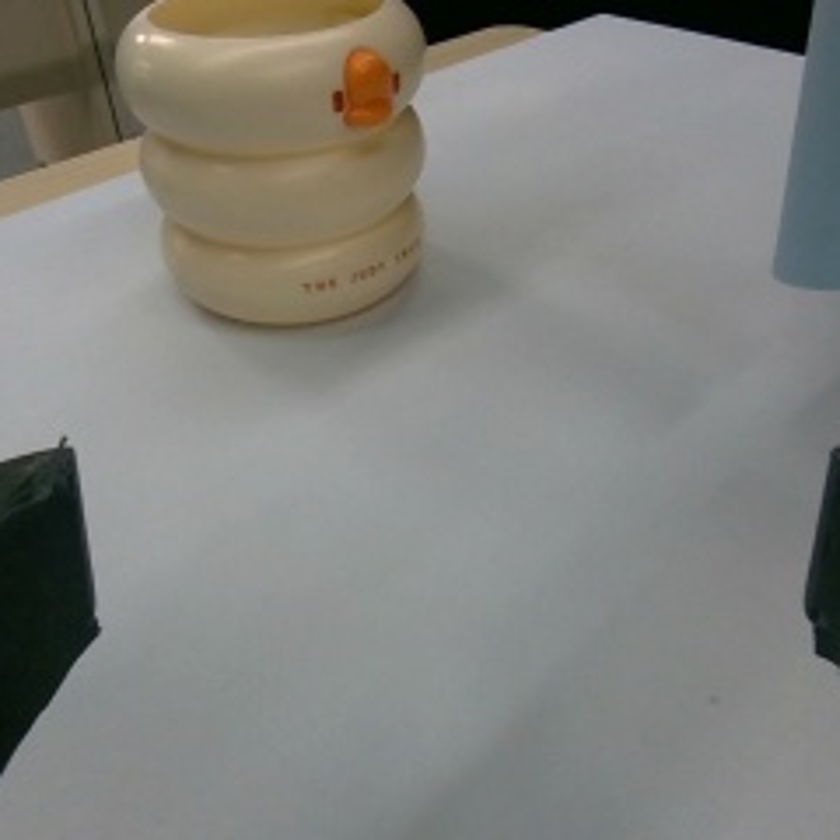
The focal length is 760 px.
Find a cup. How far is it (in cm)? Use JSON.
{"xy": [267, 85], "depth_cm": 22.6}
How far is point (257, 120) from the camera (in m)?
0.231
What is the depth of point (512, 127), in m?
0.436
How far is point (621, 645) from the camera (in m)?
0.187
